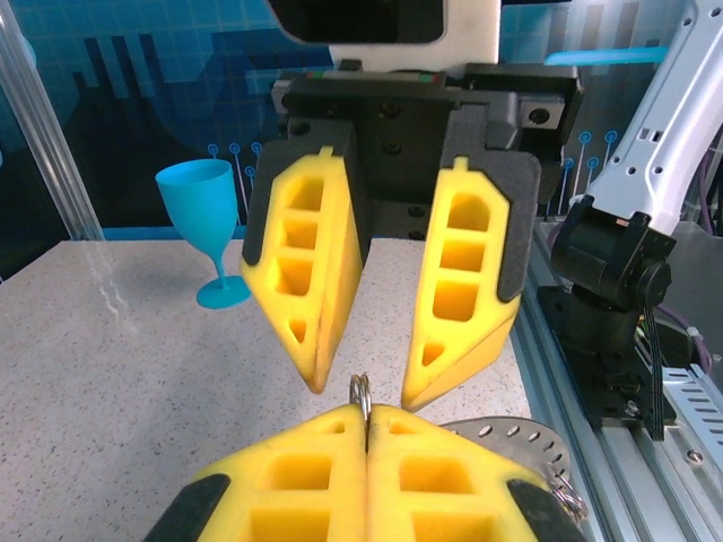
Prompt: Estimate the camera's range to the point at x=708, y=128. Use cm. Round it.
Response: 32 centimetres

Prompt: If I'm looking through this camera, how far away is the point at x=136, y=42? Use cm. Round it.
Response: 64 centimetres

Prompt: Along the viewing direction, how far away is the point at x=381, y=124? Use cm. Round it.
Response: 14 centimetres

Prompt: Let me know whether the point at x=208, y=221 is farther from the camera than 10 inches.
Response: yep

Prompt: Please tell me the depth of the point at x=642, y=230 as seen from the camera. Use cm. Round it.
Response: 33 centimetres

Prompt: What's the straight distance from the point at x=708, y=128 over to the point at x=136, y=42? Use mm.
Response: 703 millimetres

